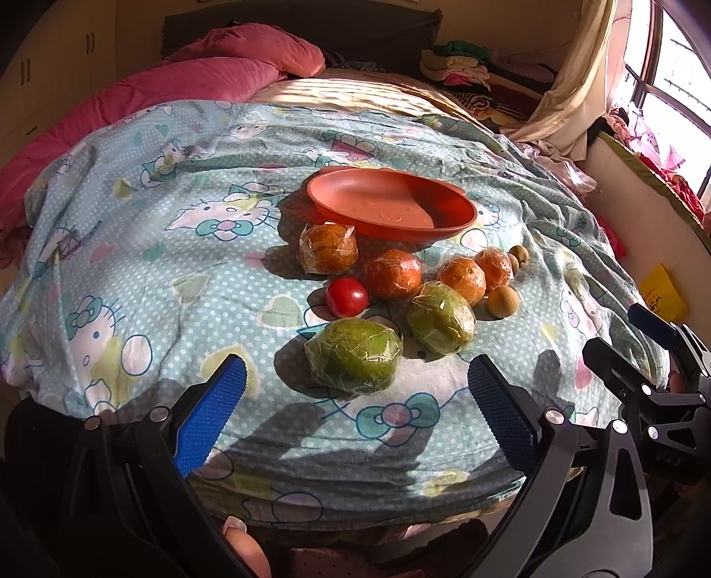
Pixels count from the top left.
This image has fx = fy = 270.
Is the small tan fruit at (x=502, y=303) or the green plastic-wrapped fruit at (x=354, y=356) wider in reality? The green plastic-wrapped fruit.
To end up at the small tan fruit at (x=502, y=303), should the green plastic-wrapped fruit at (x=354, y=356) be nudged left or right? Right.
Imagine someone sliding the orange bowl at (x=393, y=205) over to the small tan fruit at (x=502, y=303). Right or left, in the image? Right.
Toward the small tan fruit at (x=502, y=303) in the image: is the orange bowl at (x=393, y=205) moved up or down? Down.
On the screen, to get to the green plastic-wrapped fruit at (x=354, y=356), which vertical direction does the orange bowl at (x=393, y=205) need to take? Down.
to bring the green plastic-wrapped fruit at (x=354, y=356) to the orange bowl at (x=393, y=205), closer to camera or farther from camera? Farther.
